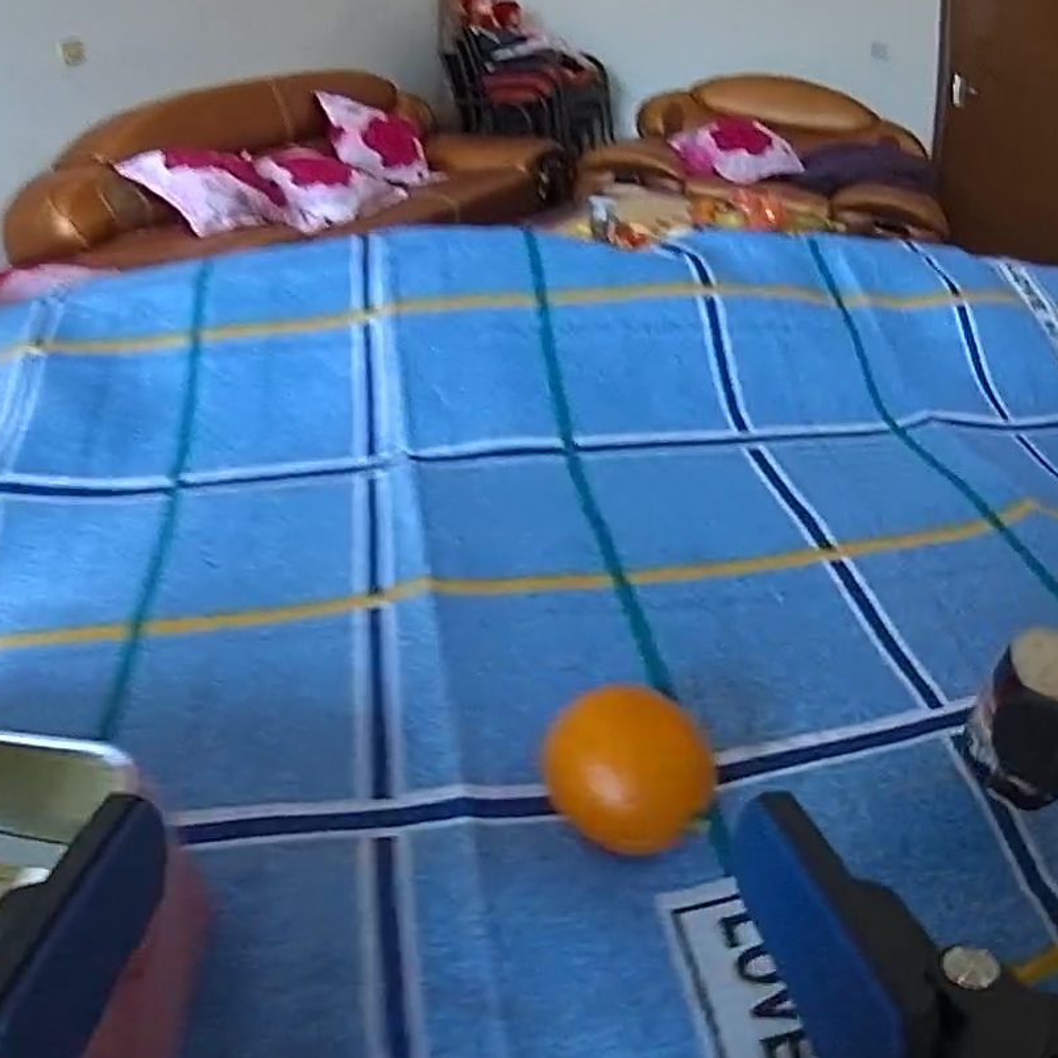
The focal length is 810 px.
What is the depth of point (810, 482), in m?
0.291
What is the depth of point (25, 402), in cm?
30.8
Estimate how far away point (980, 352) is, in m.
0.343
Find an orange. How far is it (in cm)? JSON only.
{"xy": [627, 763], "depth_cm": 16.4}
